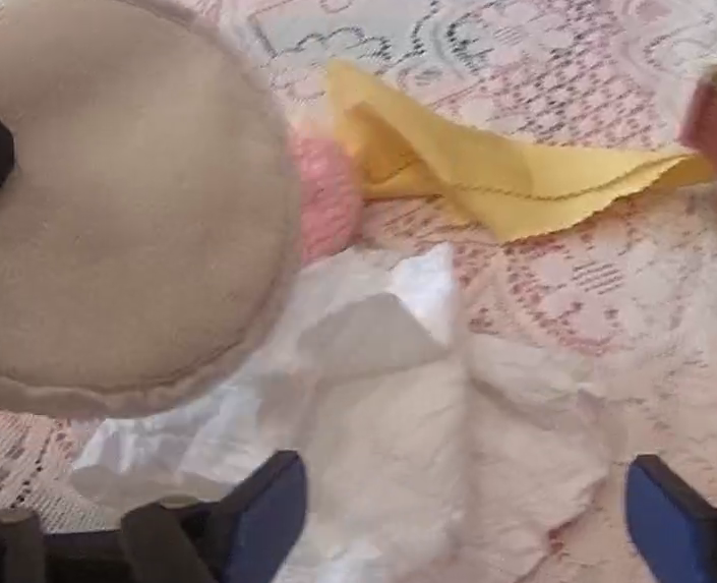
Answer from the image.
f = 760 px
* **sensor-to-pixel x=81, y=341 distance:** 17 cm
* **distance pixel x=601, y=71 to pixel x=651, y=342:** 14 cm
* **depth to pixel x=587, y=354:** 23 cm
* **camera-to-pixel x=298, y=91 distance:** 35 cm
* **pixel x=343, y=174 observed depth:** 26 cm
* **d(pixel x=587, y=354, pixel x=653, y=303):** 3 cm
